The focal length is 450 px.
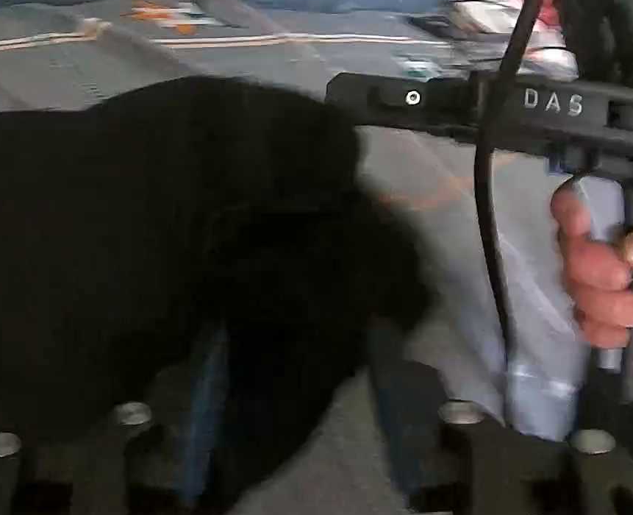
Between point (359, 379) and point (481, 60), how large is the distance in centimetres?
57.7

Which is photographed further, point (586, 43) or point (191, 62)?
point (191, 62)

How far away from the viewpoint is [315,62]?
14.67 inches

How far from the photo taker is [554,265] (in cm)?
35.8

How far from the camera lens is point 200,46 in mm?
326

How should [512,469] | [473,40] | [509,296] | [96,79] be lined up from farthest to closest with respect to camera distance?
[473,40], [509,296], [96,79], [512,469]

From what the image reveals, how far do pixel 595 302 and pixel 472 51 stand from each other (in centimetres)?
56.3

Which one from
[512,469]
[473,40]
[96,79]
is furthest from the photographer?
[473,40]

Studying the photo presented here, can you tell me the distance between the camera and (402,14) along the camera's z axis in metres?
0.65

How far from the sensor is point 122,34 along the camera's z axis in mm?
304

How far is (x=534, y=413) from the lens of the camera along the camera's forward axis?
25.1 centimetres

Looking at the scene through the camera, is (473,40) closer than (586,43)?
No

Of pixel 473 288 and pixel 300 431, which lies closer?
pixel 300 431

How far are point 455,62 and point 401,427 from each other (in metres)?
0.56

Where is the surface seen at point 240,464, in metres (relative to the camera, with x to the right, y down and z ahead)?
(-0.027, 0.078, 0.155)

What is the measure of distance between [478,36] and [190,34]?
0.56 metres

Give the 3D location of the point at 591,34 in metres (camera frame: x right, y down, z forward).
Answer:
(0.121, -0.092, 0.152)

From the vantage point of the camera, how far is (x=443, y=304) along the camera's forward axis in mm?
257

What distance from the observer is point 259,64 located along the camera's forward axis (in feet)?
1.10

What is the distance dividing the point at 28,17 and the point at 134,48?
0.11m

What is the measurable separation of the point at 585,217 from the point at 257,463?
16.2 centimetres

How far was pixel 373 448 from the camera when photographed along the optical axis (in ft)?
0.61

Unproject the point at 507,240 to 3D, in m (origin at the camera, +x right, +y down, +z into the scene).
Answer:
(0.152, -0.011, 0.338)
